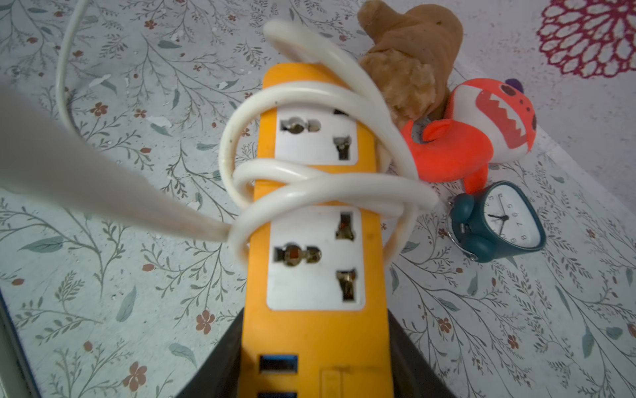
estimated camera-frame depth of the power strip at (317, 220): 7.9 cm
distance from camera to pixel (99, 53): 31.3 cm
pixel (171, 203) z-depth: 6.3 cm
